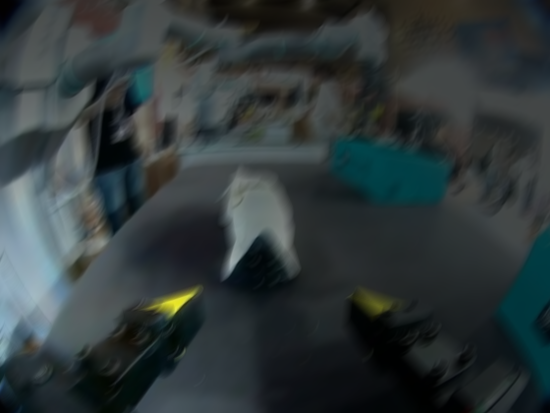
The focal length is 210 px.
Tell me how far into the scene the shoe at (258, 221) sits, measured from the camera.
around 21.5 cm
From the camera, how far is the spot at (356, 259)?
around 29.6 cm
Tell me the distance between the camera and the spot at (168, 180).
around 188.8 cm
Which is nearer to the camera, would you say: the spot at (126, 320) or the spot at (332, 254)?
the spot at (126, 320)
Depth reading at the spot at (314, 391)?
around 12.0 cm
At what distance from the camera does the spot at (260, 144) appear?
around 144.9 cm
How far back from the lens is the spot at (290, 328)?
around 18.9 cm
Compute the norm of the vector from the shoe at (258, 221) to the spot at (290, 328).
around 11.8 cm
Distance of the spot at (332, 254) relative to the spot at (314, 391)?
around 21.7 cm
